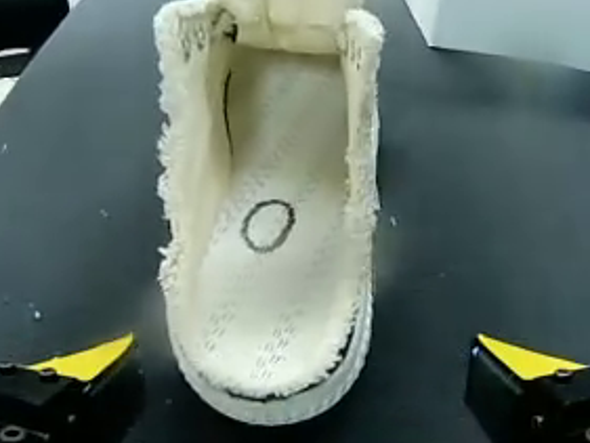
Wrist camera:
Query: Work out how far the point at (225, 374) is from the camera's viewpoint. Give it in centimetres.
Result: 12.3
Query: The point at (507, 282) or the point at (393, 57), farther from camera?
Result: point at (393, 57)
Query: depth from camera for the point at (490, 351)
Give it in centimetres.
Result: 10.0
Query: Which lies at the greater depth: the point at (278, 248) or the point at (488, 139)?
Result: point at (488, 139)
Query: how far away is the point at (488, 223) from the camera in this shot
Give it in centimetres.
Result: 22.3
